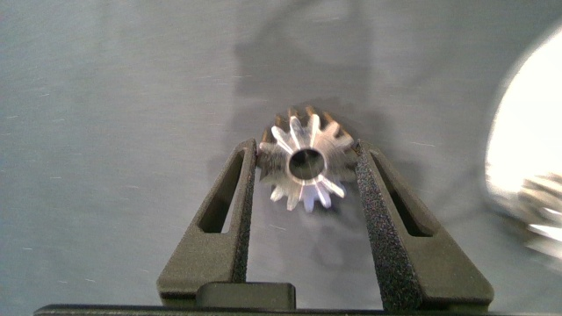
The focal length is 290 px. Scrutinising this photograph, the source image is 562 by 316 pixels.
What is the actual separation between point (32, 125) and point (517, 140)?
9.48 inches

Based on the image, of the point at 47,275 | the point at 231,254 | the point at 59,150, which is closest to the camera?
the point at 231,254

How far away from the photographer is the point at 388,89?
13.4cm

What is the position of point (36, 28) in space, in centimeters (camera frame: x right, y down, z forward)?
(-11.4, -6.0, 13.2)

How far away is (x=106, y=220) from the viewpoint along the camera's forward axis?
0.537 ft

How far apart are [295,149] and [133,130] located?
8.6 cm

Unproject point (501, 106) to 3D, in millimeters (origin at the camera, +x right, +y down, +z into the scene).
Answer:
(104, -24, 133)

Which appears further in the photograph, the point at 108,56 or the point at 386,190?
the point at 108,56

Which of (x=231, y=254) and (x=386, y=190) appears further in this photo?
(x=386, y=190)

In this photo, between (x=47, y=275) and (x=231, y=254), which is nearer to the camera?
(x=231, y=254)

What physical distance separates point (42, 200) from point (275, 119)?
5.58 inches

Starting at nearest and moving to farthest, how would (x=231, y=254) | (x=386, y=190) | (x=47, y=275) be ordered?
1. (x=231, y=254)
2. (x=386, y=190)
3. (x=47, y=275)

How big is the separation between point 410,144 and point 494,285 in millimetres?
107

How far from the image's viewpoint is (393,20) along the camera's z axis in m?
0.124

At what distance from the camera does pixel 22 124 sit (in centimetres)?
14.7

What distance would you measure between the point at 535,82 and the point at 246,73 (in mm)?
129

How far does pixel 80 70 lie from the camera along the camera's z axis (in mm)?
137

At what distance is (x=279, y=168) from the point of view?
124 millimetres

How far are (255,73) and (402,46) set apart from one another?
2.68 inches

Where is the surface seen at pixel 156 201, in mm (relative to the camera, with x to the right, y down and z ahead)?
(-69, 24, 158)

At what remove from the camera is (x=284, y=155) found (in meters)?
0.122

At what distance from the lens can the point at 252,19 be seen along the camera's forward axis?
0.415ft

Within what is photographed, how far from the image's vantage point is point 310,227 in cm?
16.0
